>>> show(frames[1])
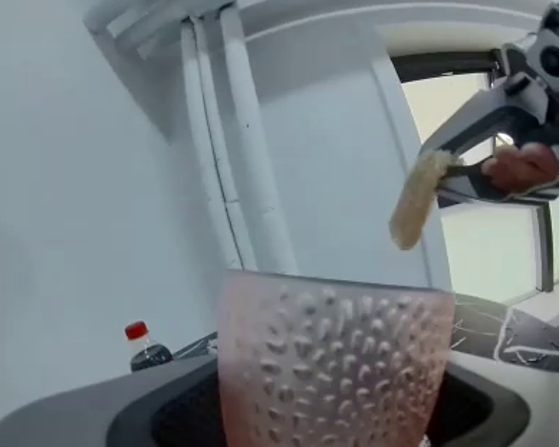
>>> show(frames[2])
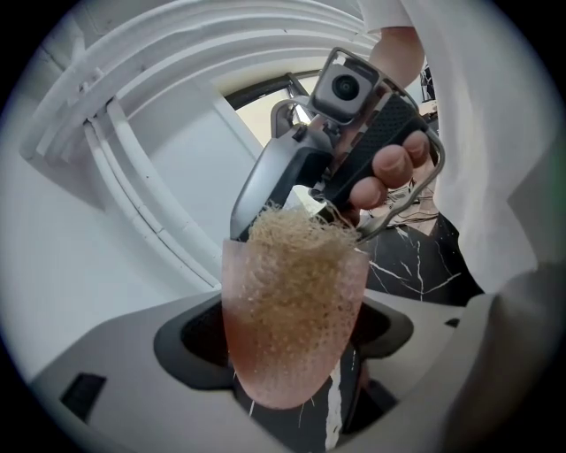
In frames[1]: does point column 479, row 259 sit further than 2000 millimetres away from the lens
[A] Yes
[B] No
B
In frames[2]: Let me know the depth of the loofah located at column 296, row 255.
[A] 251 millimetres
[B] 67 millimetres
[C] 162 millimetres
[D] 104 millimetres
B
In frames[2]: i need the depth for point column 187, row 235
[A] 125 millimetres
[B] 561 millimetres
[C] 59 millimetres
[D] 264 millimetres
B
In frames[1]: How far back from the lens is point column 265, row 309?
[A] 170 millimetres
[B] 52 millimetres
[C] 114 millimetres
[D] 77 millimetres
D
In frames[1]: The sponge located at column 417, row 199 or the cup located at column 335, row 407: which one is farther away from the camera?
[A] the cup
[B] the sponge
B
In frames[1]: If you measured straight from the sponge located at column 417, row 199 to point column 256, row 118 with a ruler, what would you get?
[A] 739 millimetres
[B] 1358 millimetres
A
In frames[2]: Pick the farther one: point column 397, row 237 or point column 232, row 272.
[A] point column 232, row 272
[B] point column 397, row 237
B
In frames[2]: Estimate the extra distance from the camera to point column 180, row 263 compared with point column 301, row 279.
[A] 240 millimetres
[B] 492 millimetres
B
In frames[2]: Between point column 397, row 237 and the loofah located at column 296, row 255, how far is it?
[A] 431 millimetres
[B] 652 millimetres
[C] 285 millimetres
C
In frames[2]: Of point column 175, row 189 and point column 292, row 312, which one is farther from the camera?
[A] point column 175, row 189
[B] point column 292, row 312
A
